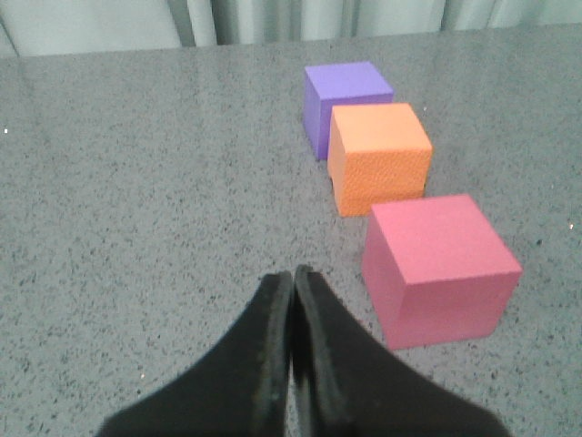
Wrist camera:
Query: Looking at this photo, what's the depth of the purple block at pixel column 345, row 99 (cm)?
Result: Looks like 35.4 centimetres.
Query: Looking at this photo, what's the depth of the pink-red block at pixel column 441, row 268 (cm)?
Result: Looks like 21.8 centimetres.
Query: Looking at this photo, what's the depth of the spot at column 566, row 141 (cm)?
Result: Looks like 40.7 centimetres.
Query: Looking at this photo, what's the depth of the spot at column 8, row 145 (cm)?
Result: Looks like 40.6 centimetres.
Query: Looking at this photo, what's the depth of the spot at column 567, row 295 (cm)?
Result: Looks like 27.7 centimetres.
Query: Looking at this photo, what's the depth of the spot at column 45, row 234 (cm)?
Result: Looks like 31.9 centimetres.
